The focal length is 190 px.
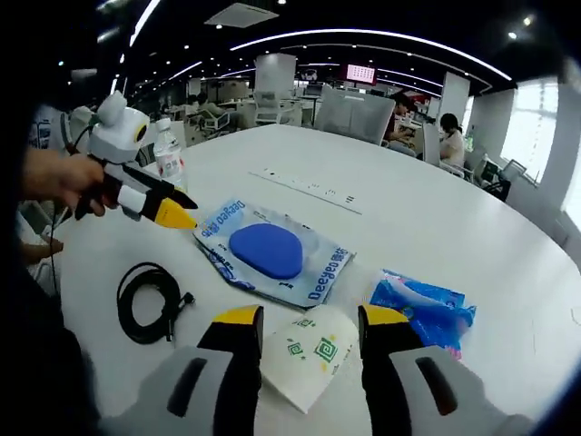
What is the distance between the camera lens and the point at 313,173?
497 mm

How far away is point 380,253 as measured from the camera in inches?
11.13

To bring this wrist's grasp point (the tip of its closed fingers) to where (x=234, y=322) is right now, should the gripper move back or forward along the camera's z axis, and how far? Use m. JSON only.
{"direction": "back", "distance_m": 0.044}

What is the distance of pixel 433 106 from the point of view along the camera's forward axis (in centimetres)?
365.4

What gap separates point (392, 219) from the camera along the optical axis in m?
0.358

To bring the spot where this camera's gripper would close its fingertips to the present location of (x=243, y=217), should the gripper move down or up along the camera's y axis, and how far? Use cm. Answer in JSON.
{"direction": "up", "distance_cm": 6.3}

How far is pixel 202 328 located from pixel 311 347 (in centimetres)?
13.5

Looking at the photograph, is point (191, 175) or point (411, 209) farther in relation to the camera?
point (191, 175)

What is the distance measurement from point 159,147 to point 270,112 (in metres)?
2.871

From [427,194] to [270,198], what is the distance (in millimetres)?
434

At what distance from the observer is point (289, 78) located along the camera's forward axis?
4257 millimetres

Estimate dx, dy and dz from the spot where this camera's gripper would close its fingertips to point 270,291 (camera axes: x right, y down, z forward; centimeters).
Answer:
(-5.3, 2.7, 9.0)

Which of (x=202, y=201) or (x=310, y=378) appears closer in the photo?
(x=310, y=378)

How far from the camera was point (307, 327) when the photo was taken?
135 millimetres

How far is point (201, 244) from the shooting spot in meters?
0.260

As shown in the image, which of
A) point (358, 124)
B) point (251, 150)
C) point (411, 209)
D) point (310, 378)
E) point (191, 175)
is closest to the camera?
point (310, 378)

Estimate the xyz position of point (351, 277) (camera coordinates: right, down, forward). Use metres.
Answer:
(0.061, 0.074, 0.246)

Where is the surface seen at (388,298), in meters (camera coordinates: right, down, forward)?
(0.088, 0.082, 0.183)

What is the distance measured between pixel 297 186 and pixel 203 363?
405 millimetres

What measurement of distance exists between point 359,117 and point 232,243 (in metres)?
0.977

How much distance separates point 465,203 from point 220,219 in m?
0.693

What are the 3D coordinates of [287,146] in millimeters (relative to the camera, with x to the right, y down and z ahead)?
(-70, -282, 678)

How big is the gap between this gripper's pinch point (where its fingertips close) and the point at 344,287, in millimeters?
115

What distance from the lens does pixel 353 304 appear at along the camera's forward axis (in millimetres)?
213

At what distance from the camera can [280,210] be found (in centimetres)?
35.6

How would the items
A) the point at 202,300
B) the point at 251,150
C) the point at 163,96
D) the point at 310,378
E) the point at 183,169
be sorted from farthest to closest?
1. the point at 163,96
2. the point at 251,150
3. the point at 183,169
4. the point at 202,300
5. the point at 310,378

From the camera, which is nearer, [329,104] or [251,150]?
[251,150]
